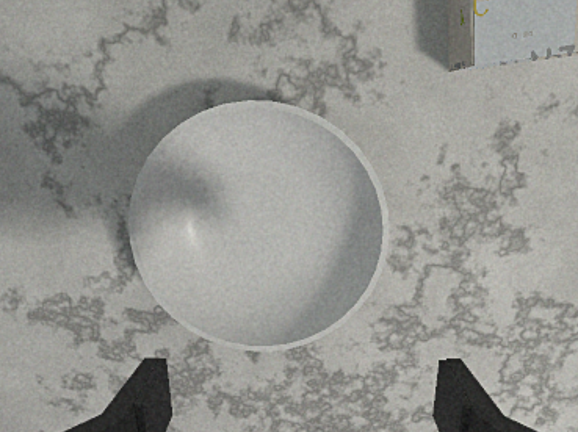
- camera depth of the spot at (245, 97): 8.3 inches
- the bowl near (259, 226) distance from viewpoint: 8.8 inches
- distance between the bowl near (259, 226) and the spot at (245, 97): 2.5 inches
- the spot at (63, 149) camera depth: 8.7 inches
